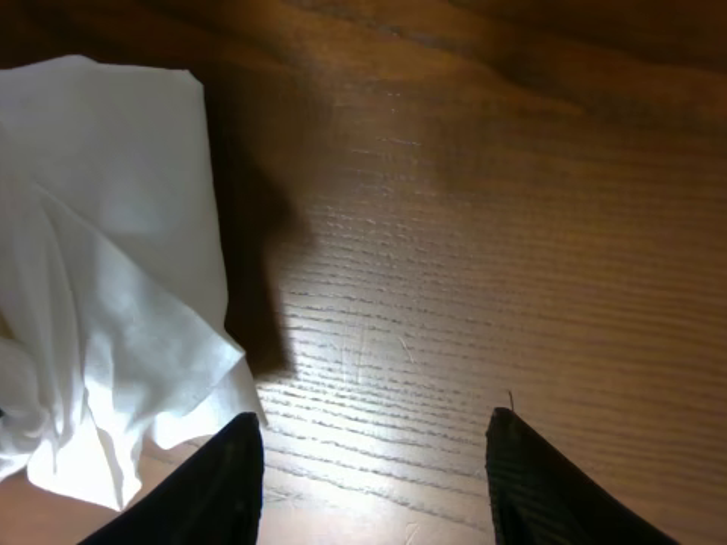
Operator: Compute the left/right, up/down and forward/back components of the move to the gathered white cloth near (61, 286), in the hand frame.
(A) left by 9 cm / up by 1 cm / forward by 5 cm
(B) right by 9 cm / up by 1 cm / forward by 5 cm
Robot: A
